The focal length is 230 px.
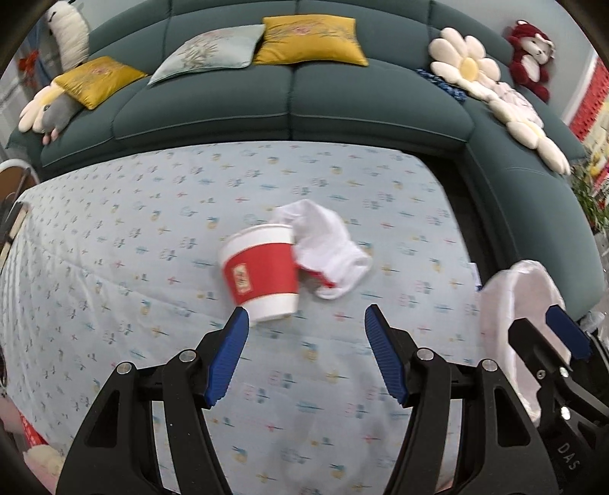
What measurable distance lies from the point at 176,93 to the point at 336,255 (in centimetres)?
78.7

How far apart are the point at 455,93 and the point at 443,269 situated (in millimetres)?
929

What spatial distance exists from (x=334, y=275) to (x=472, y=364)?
0.679 ft

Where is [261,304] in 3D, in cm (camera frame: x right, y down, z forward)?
(-3.8, 4.9, 19.6)

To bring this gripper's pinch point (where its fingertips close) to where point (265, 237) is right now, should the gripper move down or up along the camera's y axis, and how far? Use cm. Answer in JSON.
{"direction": "up", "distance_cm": 4.4}

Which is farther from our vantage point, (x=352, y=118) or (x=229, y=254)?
(x=352, y=118)

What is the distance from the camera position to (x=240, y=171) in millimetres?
327

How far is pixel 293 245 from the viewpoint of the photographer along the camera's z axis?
23.8 cm

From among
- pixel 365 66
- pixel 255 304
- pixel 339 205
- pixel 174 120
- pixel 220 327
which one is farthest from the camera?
pixel 365 66

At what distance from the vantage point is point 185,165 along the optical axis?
0.333 metres

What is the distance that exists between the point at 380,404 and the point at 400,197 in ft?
0.886

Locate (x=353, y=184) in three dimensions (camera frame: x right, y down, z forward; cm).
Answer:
(6.8, -9.0, 32.3)

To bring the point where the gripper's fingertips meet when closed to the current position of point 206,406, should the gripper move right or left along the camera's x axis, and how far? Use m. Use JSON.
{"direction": "left", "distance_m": 0.033}

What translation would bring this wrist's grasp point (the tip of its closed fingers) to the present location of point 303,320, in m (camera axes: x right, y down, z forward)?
(-0.002, 0.038, 0.098)

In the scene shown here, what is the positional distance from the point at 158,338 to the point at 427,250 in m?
0.339

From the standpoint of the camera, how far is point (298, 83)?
0.622m

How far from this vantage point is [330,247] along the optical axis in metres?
0.242

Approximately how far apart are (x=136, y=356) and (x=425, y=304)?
1.098 ft

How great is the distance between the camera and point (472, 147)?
647mm

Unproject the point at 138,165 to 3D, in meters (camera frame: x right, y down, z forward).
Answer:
(-0.308, -0.152, 0.334)

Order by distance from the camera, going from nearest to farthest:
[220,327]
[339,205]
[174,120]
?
[220,327], [339,205], [174,120]

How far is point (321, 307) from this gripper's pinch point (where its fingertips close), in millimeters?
110

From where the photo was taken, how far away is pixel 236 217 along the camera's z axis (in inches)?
11.26

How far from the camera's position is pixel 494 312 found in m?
0.215

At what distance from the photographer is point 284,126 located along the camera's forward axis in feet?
2.263

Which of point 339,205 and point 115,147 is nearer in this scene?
point 339,205

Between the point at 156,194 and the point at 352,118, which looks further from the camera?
the point at 352,118
